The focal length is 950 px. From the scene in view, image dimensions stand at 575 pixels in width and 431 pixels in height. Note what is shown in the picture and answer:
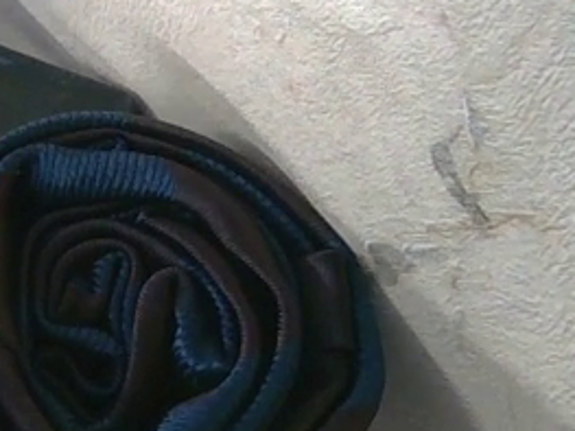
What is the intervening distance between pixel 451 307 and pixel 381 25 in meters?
0.039

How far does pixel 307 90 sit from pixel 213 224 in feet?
0.074

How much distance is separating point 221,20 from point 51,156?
0.032 metres

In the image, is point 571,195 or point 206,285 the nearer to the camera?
point 571,195

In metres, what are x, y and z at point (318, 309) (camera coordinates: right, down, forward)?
(0.004, 0.013, 0.133)

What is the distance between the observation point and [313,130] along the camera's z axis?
0.136 meters

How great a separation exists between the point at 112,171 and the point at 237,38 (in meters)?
0.027

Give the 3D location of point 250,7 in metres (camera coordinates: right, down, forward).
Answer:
(-0.006, -0.029, 0.135)

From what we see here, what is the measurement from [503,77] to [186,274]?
0.163ft

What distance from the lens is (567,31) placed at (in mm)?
104

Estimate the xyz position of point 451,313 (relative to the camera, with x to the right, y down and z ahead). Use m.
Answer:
(0.021, 0.013, 0.132)

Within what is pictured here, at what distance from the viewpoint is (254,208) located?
0.139 metres

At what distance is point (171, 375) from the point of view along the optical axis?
13.0 centimetres

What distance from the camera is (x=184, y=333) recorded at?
13.1cm

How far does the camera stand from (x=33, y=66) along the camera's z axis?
0.535 ft

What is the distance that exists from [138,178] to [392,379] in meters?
0.049

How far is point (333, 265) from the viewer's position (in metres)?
0.136

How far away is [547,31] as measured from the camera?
105mm

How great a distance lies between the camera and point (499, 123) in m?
0.114
